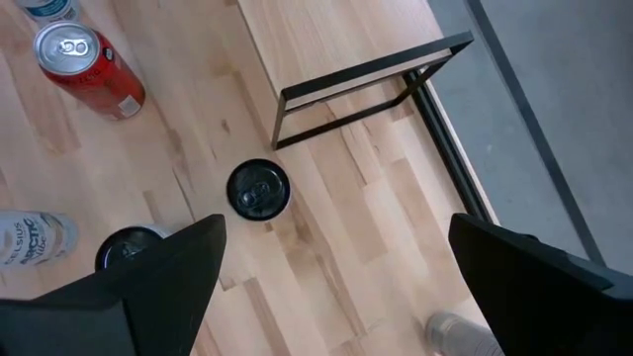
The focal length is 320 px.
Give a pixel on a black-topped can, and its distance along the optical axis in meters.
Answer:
[259,190], 0.278 meters

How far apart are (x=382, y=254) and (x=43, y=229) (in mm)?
390

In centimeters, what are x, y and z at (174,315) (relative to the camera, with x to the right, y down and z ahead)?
(-3.3, 3.3, 7.5)

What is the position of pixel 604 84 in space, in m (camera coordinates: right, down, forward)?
(1.538, -0.484, 1.687)

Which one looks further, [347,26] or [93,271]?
[93,271]

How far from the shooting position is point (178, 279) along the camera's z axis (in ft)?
0.251

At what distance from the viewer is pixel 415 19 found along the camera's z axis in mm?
340

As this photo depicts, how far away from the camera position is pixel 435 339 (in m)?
0.414

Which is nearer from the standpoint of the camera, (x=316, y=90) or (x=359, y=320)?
(x=316, y=90)

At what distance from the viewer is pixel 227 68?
1.461 ft

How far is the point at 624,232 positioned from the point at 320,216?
6.245 ft

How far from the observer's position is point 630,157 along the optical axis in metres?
1.641

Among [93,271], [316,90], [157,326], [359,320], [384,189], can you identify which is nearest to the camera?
[157,326]

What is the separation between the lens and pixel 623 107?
1.684 m

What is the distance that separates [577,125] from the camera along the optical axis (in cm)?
161.5

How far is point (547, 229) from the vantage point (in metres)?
1.491

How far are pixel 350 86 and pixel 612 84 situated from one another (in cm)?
212.9

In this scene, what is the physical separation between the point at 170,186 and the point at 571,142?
6.218 ft
